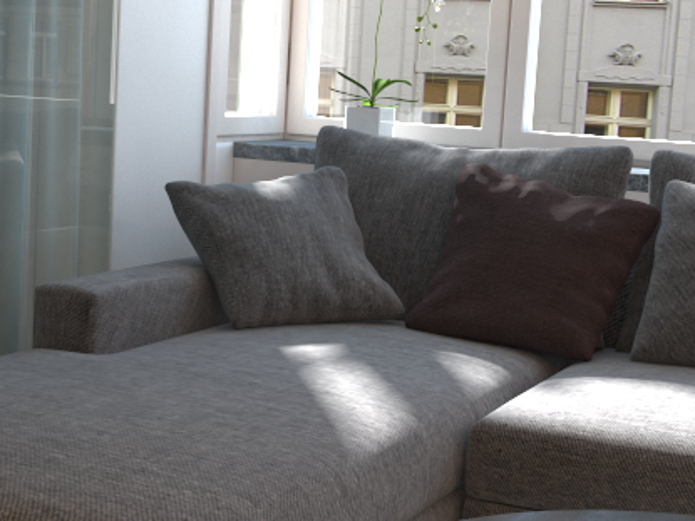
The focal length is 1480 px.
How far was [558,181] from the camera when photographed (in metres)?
3.55

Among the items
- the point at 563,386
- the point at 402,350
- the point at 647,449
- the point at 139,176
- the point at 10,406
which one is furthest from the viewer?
the point at 139,176

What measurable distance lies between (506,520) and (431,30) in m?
63.1

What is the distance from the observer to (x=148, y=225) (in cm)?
387

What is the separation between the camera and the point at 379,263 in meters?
3.63

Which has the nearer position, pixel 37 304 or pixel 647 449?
pixel 647 449

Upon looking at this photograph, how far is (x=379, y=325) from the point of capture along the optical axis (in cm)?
347

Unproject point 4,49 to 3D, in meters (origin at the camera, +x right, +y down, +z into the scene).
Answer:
(-0.76, -0.47, 3.24)

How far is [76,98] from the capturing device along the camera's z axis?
3510 millimetres

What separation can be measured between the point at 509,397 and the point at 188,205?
0.92 m

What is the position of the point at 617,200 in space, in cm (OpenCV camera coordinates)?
(62, -14, 343)

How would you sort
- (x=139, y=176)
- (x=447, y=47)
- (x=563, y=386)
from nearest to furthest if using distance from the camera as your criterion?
(x=563, y=386) → (x=139, y=176) → (x=447, y=47)

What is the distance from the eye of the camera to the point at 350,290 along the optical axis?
3462 mm

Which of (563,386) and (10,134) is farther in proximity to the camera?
(10,134)

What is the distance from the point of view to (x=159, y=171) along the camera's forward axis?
3.90 m

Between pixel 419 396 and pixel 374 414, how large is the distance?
0.20 m

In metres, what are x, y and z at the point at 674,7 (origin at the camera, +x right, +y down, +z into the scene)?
(12.88, -10.00, 59.30)

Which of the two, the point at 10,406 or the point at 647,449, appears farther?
the point at 647,449

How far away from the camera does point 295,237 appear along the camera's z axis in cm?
347

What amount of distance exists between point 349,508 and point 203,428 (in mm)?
284

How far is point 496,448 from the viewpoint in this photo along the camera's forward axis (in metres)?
2.73

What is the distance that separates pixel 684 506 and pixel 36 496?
116 centimetres

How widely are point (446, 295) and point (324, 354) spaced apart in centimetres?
45
